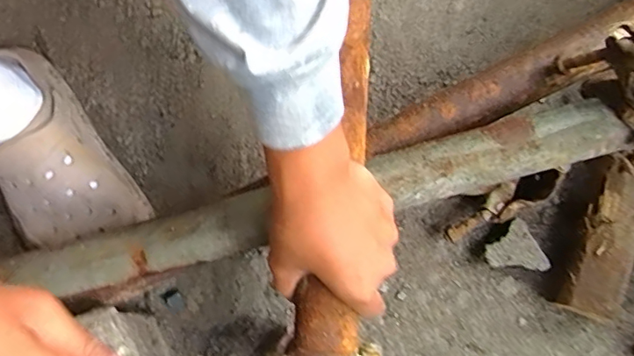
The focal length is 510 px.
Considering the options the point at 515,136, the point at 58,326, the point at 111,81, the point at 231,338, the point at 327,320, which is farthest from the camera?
the point at 111,81

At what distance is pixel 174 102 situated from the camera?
1.833 ft

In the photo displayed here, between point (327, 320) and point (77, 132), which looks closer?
point (327, 320)

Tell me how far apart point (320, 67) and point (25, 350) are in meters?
0.194

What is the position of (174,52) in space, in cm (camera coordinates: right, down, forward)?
(-15.9, -14.1, 56.9)

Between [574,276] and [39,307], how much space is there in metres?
0.445

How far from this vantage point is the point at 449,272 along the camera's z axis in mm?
524

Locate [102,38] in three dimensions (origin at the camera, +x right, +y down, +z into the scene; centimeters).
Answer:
(-24.0, -15.7, 57.1)

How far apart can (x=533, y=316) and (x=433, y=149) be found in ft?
0.745

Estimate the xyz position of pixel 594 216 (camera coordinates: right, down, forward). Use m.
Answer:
(0.266, 0.037, 0.488)

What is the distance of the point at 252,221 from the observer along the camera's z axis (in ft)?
1.348

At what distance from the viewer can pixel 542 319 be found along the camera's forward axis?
1.683ft

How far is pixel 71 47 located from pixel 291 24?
425mm

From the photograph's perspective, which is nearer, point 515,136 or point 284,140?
point 284,140

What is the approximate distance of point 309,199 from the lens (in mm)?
303

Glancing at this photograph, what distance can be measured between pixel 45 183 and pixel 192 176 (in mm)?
139

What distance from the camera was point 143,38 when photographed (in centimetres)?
57.3

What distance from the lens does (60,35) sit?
22.69 inches

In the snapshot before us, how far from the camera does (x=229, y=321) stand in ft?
1.689

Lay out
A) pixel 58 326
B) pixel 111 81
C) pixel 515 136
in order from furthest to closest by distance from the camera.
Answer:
pixel 111 81 > pixel 515 136 > pixel 58 326

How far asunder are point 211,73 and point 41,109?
173mm

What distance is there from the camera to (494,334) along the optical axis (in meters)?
0.512

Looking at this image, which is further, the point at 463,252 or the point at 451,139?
the point at 463,252
